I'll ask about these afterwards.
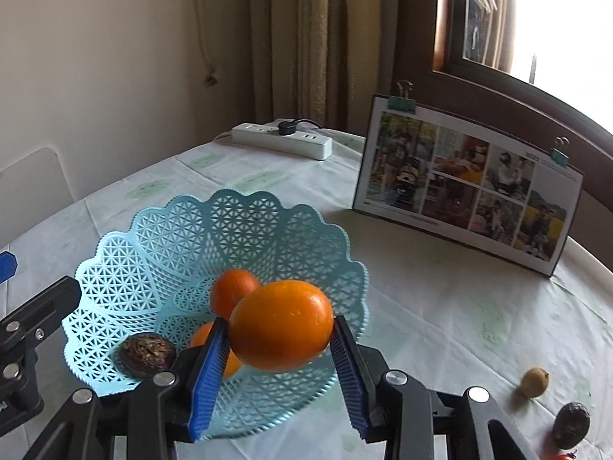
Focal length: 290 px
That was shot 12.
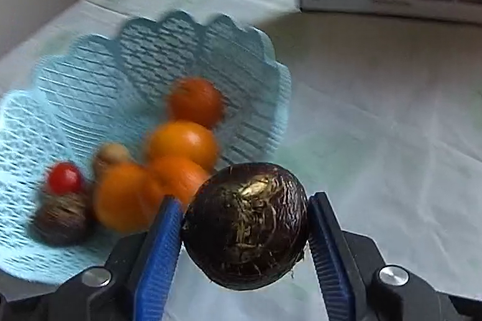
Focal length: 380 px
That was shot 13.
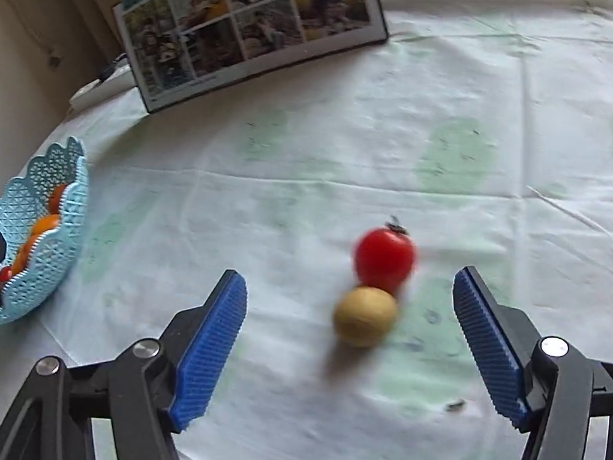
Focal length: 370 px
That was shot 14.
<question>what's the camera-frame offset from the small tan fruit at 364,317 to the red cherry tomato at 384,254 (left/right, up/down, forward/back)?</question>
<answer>Right 0.9 cm, up 2.2 cm and forward 1.6 cm</answer>
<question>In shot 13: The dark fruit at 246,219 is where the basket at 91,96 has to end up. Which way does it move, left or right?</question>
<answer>Right</answer>
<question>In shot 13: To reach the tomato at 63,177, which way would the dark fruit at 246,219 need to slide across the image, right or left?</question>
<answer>Left</answer>
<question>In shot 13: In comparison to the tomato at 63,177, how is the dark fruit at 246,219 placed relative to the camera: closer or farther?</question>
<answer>Closer</answer>
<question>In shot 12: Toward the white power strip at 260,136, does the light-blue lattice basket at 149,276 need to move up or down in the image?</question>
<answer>Up</answer>
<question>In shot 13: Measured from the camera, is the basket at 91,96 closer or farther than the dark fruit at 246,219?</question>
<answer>Farther</answer>
